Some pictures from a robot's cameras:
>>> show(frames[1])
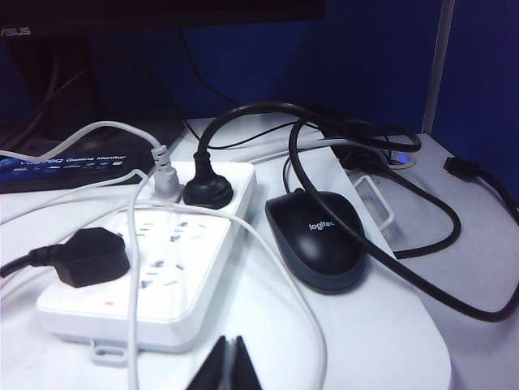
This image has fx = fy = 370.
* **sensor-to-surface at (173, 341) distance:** 0.186 meters
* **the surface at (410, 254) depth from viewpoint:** 0.348 meters
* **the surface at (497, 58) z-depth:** 0.421 meters
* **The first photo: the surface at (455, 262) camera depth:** 0.339 meters
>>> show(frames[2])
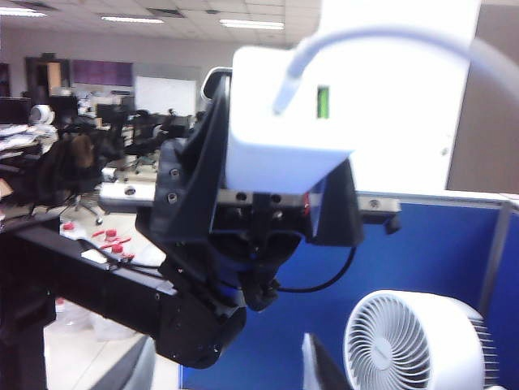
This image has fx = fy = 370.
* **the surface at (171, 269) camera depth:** 0.281 meters
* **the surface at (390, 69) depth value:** 1.620 meters
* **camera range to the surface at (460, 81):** 1.580 meters
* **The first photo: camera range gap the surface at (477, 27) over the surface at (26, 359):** 0.254 meters
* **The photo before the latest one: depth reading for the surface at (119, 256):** 0.201 meters
